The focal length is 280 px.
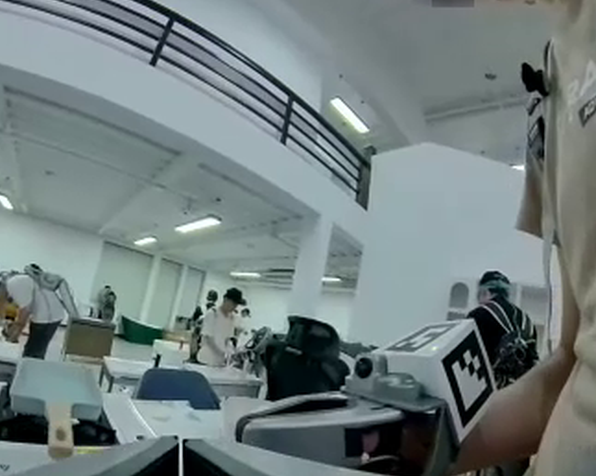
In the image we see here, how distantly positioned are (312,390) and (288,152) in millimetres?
2228

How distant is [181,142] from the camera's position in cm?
211.4

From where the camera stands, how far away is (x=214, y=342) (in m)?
2.661

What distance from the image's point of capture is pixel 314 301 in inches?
116.78

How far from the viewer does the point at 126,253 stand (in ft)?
14.501

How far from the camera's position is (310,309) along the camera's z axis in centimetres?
291.7

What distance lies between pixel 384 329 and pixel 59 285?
3356 mm

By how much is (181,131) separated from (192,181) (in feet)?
4.514

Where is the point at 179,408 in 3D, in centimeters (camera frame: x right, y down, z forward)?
(-33.4, 52.3, 69.3)

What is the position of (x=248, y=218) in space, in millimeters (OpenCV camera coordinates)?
(-718, -298, 4191)

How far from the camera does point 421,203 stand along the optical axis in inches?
136.64

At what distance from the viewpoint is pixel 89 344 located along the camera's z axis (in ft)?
10.111

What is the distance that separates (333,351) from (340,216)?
7.653ft

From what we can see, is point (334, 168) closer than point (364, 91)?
Yes

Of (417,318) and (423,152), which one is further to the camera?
(423,152)

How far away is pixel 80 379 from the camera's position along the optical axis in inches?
15.14

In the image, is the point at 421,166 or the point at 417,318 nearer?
the point at 417,318
